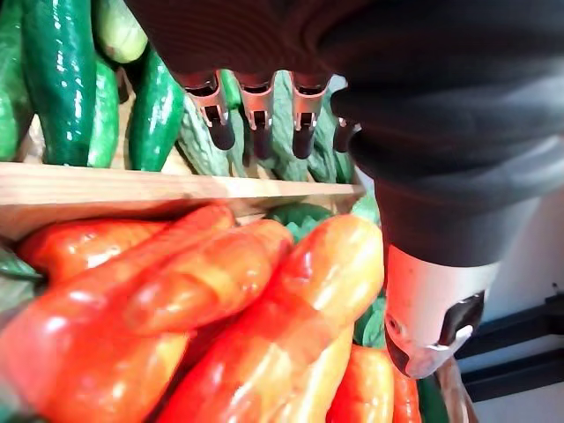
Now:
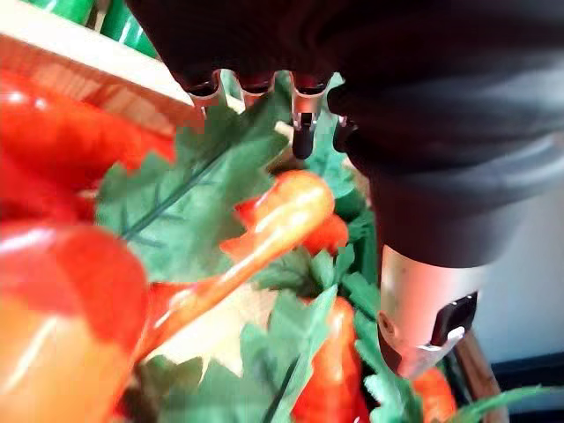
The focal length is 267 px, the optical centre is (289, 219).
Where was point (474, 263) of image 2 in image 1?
on the gripper
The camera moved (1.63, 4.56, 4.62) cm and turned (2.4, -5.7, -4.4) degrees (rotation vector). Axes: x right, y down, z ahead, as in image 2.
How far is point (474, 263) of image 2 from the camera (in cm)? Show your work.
Match in image 1: it moves with the camera, so can't triangulate
Depth by eye ≈ 6.3 cm
